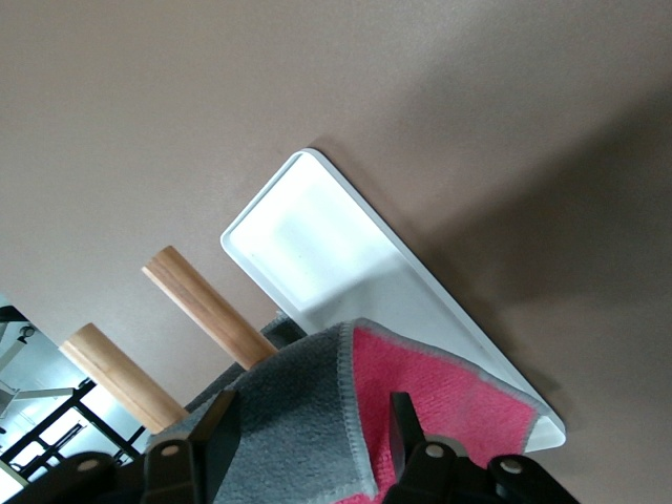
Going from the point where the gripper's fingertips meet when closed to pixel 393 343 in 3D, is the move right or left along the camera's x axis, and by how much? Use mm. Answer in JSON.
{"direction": "right", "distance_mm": 34}

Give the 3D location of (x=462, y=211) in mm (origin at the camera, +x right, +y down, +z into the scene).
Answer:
(61, -22, 201)

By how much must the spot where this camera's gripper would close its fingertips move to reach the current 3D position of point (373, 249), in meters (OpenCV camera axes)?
(0.030, -0.066, 0.067)

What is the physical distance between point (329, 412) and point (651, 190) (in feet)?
0.510

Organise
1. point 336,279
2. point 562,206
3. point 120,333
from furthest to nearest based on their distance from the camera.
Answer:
point 120,333
point 336,279
point 562,206

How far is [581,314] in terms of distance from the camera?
0.204m

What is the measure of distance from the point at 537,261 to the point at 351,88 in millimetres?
123

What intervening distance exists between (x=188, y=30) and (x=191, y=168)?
0.079m

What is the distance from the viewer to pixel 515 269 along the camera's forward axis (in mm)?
206

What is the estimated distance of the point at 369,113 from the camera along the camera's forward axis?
0.194m

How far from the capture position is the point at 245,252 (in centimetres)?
27.5

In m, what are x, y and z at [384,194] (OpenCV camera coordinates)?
(0.024, -0.032, 0.213)

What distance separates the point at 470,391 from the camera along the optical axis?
0.190 meters

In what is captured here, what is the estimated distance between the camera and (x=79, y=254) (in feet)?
1.200

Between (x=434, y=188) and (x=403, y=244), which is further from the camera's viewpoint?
(x=403, y=244)

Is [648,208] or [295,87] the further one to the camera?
[295,87]

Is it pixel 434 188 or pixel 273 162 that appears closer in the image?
pixel 434 188

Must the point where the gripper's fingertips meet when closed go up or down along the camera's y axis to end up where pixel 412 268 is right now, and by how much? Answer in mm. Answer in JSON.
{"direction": "up", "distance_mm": 56}

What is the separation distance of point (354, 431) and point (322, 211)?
0.125m

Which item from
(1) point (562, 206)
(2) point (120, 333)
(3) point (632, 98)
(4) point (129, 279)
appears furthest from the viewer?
(2) point (120, 333)

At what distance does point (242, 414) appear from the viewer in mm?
152

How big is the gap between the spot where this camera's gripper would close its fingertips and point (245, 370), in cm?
3.6

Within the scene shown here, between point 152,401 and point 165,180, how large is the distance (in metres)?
0.159

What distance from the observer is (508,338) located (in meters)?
0.229

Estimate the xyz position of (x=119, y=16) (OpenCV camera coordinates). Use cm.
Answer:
(-12.0, -13.1, 22.1)

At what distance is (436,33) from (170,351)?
35.3cm

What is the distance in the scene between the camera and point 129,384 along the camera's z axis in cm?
16.4
